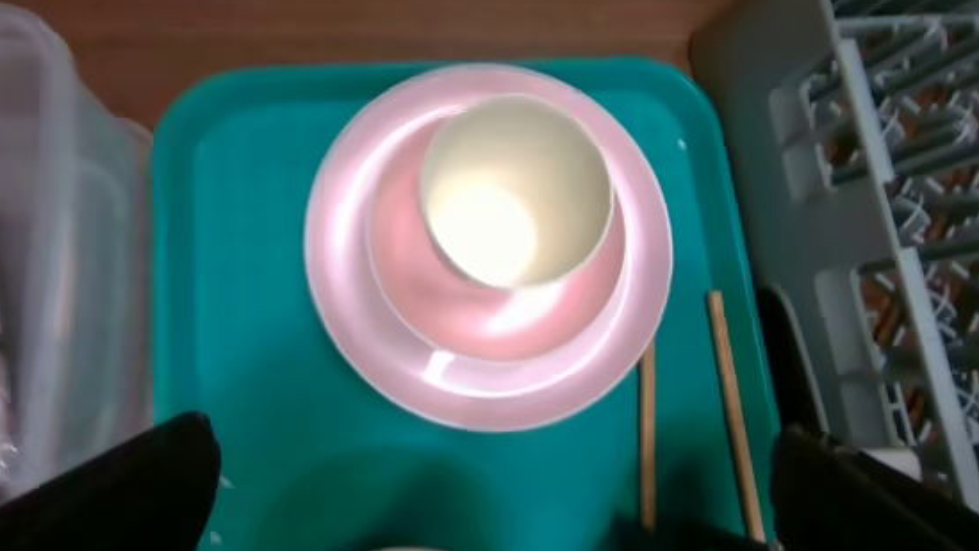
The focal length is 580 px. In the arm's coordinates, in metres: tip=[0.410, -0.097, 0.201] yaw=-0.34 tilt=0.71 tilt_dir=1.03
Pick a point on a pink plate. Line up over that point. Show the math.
Pink plate: pixel (473, 393)
Going straight down, the gripper lands at: (428, 401)
Error right in the image ≈ 0.021 m
Error up in the image ≈ 0.004 m
Image right, in the arm's axes = (cos(yaw), sin(yaw)) = (cos(-0.34), sin(-0.34)) = (0.943, -0.333)
Image up, in the arm's axes = (-sin(yaw), cos(yaw)) = (0.333, 0.943)
Move = error right × image right + error up × image up = 0.021 × (0.943, -0.333) + 0.004 × (0.333, 0.943) = (0.021, -0.003) m
Target = tip + move = (0.410, -0.097) + (0.021, -0.003) = (0.431, -0.100) m
Distance to move = √(0.021² + (-0.003)²) = 0.021 m
Lined up before moving (within 0.02 m)? 0.021 ≥ 0.02, so no
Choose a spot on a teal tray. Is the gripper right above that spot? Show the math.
Teal tray: pixel (355, 478)
Going straight down, the gripper lands at: (428, 401)
Error right in the image ≈ -0.033 m
Error up in the image ≈ -0.037 m
Image right, in the arm's axes = (cos(yaw), sin(yaw)) = (cos(-0.34), sin(-0.34)) = (0.943, -0.333)
Image up, in the arm's axes = (-sin(yaw), cos(yaw)) = (0.333, 0.943)
Move = error right × image right + error up × image up = -0.033 × (0.943, -0.333) + (-0.037) × (0.333, 0.943) = (-0.043, -0.024) m
Target = tip + move = (0.410, -0.097) + (-0.043, -0.024) = (0.367, -0.121) m
Distance to move = √((-0.043)² + (-0.024)²) = 0.049 m
Lined up (within 0.02 m)? 0.049 ≥ 0.02, so no
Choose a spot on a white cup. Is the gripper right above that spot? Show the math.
White cup: pixel (518, 191)
Going straight down, the gripper lands at: (428, 401)
Error right in the image ≈ 0.027 m
Error up in the image ≈ 0.081 m
Image right, in the arm's axes = (cos(yaw), sin(yaw)) = (cos(-0.34), sin(-0.34)) = (0.943, -0.333)
Image up, in the arm's axes = (-sin(yaw), cos(yaw)) = (0.333, 0.943)
Move = error right × image right + error up × image up = 0.027 × (0.943, -0.333) + 0.081 × (0.333, 0.943) = (0.052, 0.067) m
Target = tip + move = (0.410, -0.097) + (0.052, 0.067) = (0.462, -0.030) m
Distance to move = √(0.052² + 0.067²) = 0.085 m
Lined up (within 0.02 m)? 0.085 ≥ 0.02, so no
